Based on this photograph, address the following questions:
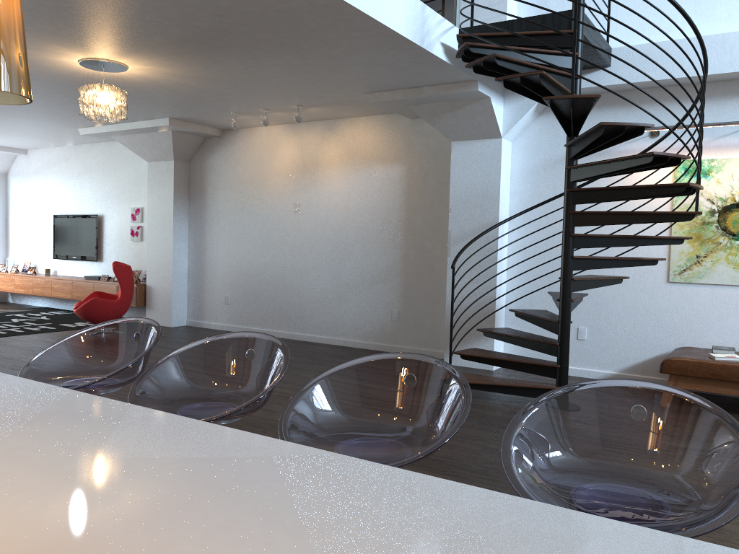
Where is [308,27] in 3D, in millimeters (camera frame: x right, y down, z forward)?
(-466, -1909, 4886)

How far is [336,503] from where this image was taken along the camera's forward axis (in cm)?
118

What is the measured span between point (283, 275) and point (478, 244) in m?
3.07

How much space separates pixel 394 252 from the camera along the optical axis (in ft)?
26.3

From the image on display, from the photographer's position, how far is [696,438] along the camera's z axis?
1.49 metres

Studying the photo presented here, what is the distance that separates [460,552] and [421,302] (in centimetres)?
686

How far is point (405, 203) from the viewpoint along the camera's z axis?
7923 mm

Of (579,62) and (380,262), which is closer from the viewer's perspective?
(579,62)

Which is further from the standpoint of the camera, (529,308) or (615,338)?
(529,308)

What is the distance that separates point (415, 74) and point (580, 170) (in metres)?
1.91

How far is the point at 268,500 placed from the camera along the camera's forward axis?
1186 mm

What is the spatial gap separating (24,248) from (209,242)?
199 inches

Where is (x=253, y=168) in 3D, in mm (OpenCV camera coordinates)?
(-1673, -1569, 9243)

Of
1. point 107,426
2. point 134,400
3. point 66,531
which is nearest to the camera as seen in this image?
point 66,531

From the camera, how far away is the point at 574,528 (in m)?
1.10

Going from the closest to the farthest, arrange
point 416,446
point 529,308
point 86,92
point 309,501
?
point 309,501, point 416,446, point 86,92, point 529,308

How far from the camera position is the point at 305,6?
446 centimetres

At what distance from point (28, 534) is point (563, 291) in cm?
491

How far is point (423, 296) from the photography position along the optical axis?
25.7 ft

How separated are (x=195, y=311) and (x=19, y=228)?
16.7 ft

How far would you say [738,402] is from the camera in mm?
5868

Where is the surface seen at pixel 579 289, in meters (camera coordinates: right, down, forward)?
(1.81, 0.11, 5.53)

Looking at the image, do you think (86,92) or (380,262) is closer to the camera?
(86,92)
